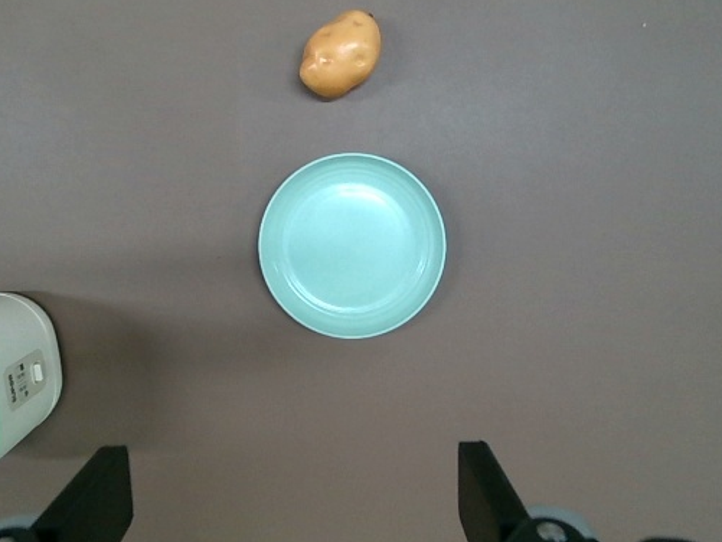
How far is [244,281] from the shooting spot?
613 millimetres

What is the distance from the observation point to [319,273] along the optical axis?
1.989ft

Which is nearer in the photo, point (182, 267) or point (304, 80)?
point (304, 80)

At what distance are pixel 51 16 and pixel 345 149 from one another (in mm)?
343

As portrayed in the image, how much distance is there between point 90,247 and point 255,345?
214 millimetres

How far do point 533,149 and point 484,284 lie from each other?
156 millimetres

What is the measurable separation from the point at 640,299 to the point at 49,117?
68.0 centimetres

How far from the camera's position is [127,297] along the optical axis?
0.611 m

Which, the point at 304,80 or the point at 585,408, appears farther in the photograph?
the point at 585,408

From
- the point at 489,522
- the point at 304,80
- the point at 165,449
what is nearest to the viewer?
the point at 489,522

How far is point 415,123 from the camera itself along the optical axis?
0.592 metres

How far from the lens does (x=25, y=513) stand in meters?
0.651

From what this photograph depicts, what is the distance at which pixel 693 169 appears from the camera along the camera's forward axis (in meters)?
0.610

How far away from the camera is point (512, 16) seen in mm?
577

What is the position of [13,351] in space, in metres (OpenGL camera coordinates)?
(-0.333, -0.077, -0.517)

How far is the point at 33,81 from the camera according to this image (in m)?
0.570

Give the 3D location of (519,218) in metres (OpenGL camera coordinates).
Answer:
(0.172, 0.058, -0.613)

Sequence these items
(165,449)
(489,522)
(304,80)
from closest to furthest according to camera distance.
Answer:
(489,522) < (304,80) < (165,449)

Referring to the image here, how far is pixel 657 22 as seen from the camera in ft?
1.913

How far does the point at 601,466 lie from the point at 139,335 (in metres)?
0.554

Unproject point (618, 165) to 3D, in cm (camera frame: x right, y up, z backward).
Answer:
(27.8, 11.5, -60.7)

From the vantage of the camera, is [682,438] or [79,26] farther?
[682,438]

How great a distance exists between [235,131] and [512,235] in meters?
0.321
